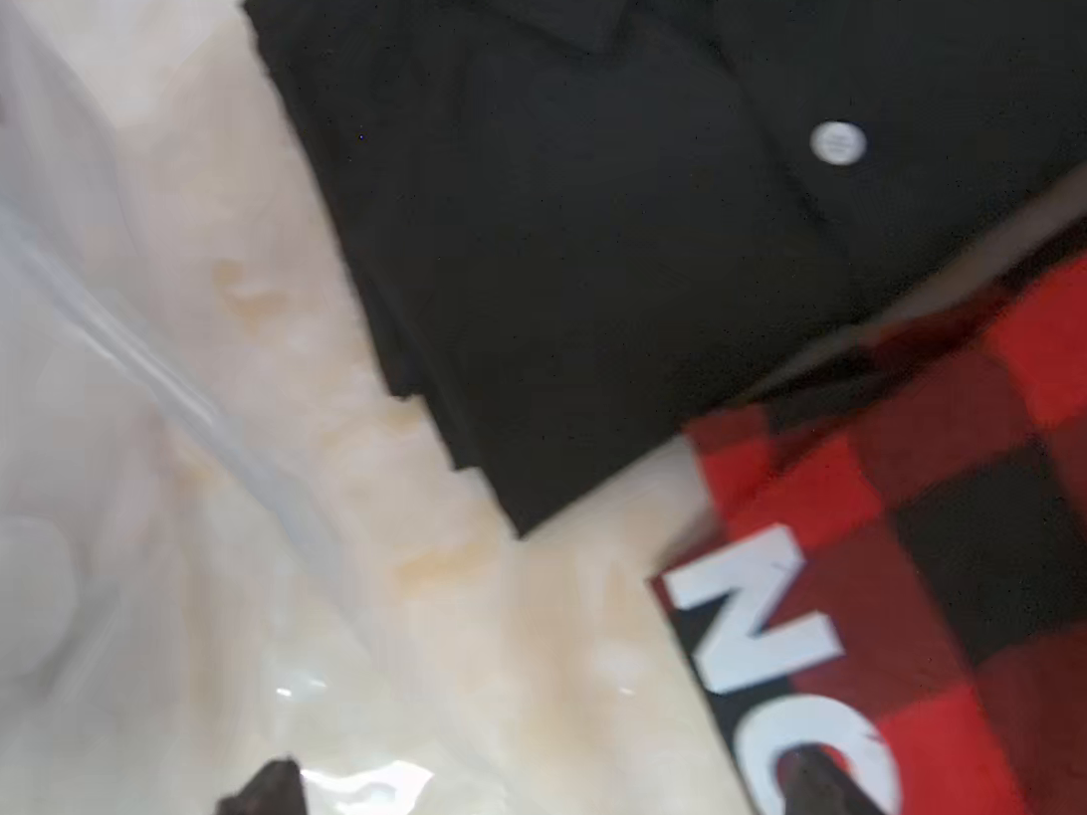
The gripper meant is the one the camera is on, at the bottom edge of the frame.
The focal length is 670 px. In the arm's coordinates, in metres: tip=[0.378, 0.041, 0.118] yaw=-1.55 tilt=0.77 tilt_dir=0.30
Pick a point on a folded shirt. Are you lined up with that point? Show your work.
Folded shirt: pixel (609, 205)
Spot straight below the gripper: (634, 718)
Offset right in the picture ≈ 0.002 m
Offset up in the picture ≈ 0.138 m
Picture right, in the arm's axes = (cos(yaw), sin(yaw)) = (cos(-1.55), sin(-1.55)) = (0.021, -1.000)
Picture up, in the arm's axes = (-sin(yaw), cos(yaw)) = (1.000, 0.021)
Move = offset right × picture right + offset up × picture up = 0.002 × (0.021, -1.000) + 0.138 × (1.000, 0.021) = (0.138, 0.001) m
Goal = tip + move = (0.378, 0.041) + (0.138, 0.001) = (0.516, 0.042) m
Distance to move = √(0.138² + 0.001²) = 0.138 m
Lined up (within 0.02 m)? 0.138 ≥ 0.02, so no
